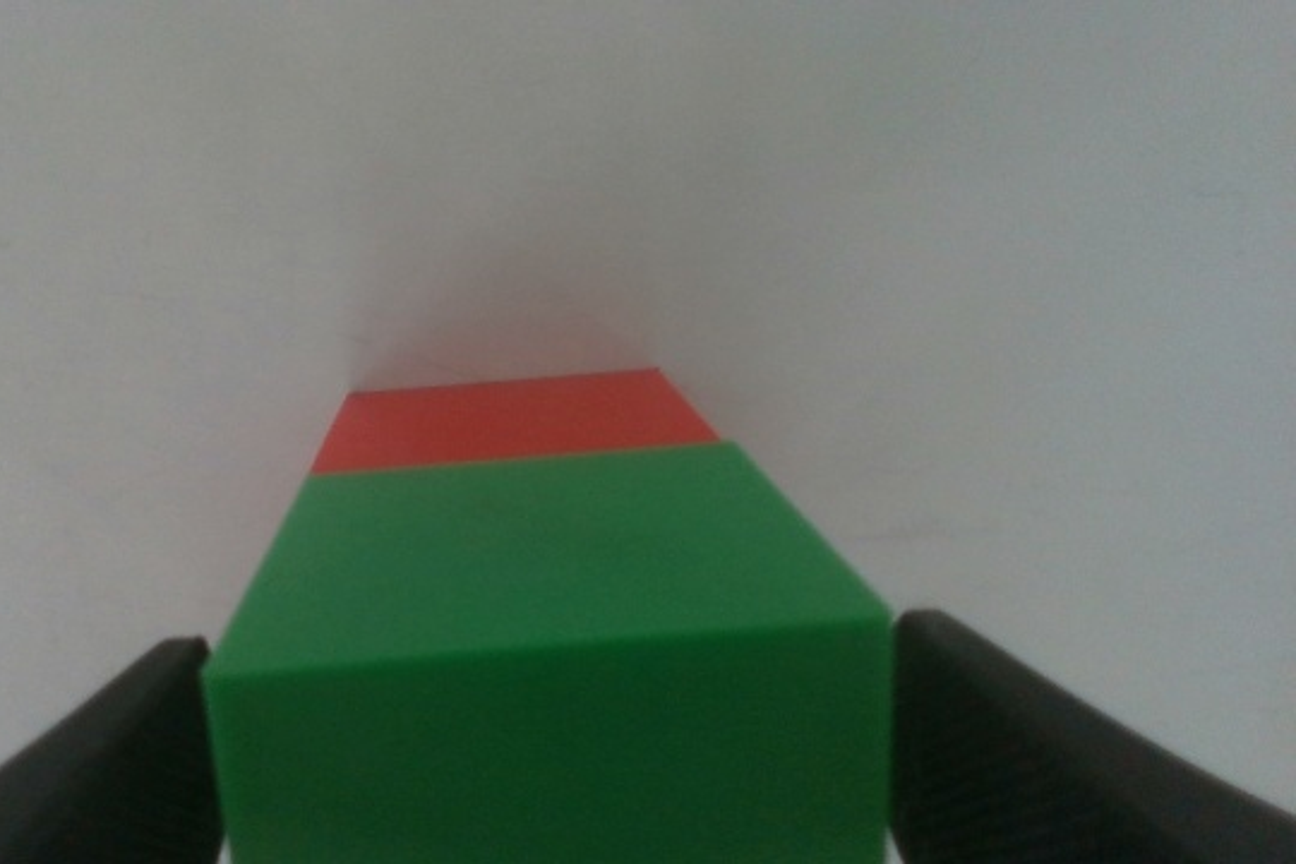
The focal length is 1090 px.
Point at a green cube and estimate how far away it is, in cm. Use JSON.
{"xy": [553, 661], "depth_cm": 8.7}
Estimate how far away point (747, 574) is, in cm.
10.6
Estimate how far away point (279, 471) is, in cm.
17.5
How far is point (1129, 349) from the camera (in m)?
0.178
